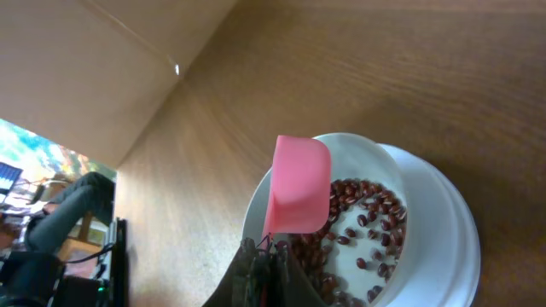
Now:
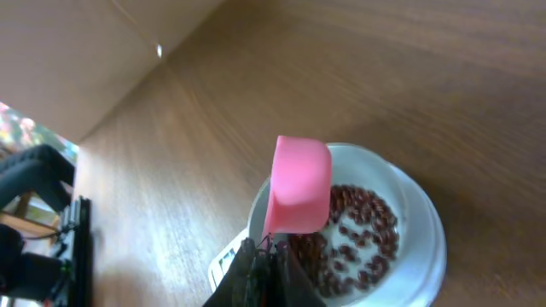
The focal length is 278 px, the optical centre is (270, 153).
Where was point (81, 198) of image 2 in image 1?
[118, 219]
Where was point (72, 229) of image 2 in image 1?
[110, 250]
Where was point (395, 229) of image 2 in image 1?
[405, 225]
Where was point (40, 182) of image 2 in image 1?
[94, 205]
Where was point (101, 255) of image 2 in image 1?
[135, 273]
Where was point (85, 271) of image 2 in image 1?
[123, 290]
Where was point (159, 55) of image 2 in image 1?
[177, 73]
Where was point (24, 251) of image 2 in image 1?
[65, 275]
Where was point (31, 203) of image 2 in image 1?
[91, 226]
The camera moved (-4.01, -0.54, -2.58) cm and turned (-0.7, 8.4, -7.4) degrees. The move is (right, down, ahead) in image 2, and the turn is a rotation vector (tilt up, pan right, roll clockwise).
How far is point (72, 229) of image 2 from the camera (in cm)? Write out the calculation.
Same point in image 1: (110, 250)
Lens distortion: small
With the camera's turn undone = (110, 250) rotated by (0.7, -8.4, 7.4) degrees = (38, 230)
Shift in x = 38 − 72 = -34 px
Pixels from centre = 38 − 270 = -232 px
Depth = (focal length × move right − pixels from centre × move ahead) / shift = (278 × (-4.01) − (-232) × (-2.58)) / (-34) = (-1114.78 − 598.56) / (-34) = -1713.34 / (-34) = 50.4 cm
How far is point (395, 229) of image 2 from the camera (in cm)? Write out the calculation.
Same point in image 1: (405, 225)
Lens distortion: small
With the camera's turn undone = (405, 225) rotated by (0.7, -8.4, 7.4) degrees = (348, 231)
Shift in x = 348 − 395 = -47 px
Pixels from centre = 348 − 270 = 78 px
Depth = (focal length × move right − pixels from centre × move ahead) / shift = (278 × (-4.01) − 78 × (-2.58)) / (-47) = (-1114.78 − (-201.24)) / (-47) = -913.54 / (-47) = 19.4 cm
